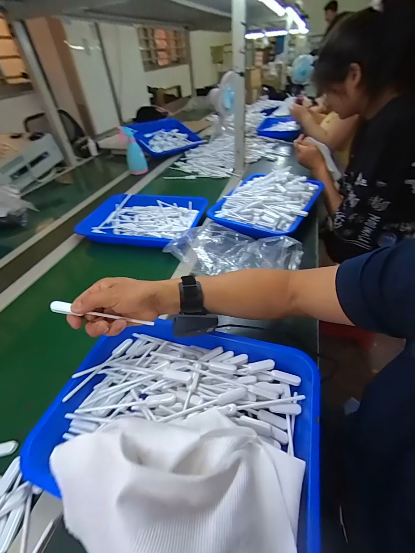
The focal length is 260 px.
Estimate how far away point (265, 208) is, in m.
0.77
